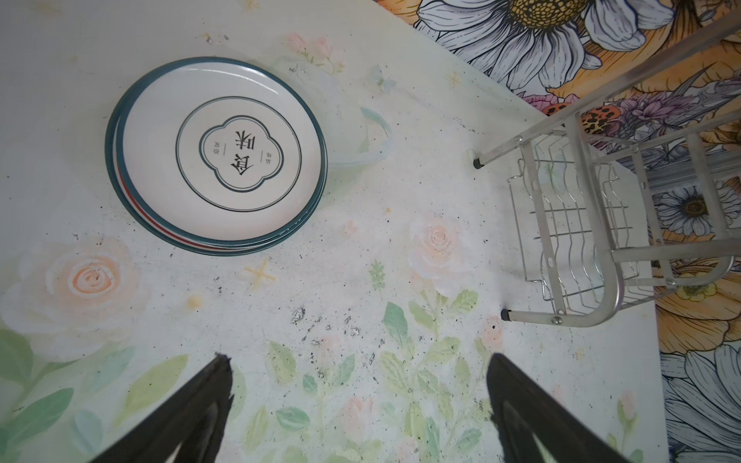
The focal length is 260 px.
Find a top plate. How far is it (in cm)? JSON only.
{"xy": [220, 150], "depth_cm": 25.6}
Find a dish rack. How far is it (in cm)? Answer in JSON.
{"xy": [603, 267], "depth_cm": 27.4}
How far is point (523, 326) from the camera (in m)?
0.408
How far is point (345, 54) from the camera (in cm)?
37.7
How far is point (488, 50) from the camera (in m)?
0.457
